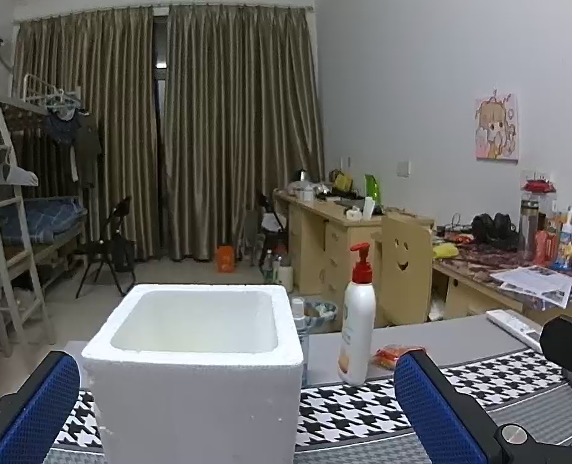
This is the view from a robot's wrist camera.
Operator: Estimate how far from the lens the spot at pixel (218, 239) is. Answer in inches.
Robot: 154.9 in
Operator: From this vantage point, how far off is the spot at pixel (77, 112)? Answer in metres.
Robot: 2.643 m
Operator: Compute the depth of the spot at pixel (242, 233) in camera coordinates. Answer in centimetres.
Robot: 373.8 cm
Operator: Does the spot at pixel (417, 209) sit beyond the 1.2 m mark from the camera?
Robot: yes
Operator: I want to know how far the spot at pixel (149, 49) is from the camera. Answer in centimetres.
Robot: 344.5 cm
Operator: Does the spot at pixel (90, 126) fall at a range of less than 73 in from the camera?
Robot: no
